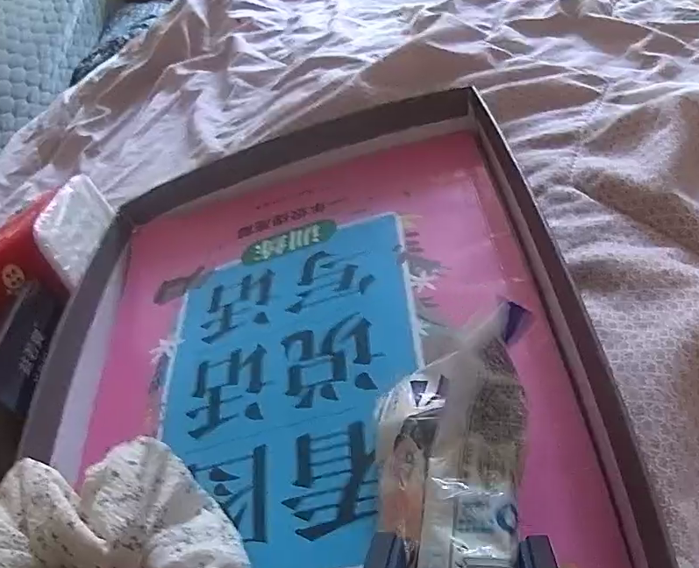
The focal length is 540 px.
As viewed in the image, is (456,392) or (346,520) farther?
(346,520)

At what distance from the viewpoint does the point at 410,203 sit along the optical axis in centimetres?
26.2

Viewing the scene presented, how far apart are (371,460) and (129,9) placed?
1796 mm

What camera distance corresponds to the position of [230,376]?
21.9cm

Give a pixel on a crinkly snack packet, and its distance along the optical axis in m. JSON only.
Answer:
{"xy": [468, 477], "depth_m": 0.116}

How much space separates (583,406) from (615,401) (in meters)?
0.033

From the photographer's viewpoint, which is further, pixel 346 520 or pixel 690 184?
pixel 690 184

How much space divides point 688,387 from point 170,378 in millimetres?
208

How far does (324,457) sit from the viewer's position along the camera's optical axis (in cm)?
17.5

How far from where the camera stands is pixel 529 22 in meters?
0.414

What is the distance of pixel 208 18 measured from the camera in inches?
27.69

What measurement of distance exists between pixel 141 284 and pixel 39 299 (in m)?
0.062

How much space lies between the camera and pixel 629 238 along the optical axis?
0.197 m

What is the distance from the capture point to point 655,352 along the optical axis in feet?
0.496

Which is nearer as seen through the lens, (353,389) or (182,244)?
(353,389)

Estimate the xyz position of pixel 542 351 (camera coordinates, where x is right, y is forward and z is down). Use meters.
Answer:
(0.065, 0.175, 0.022)

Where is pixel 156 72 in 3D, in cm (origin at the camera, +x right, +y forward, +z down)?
(-26.3, 65.1, -28.8)

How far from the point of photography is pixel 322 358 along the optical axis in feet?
0.683
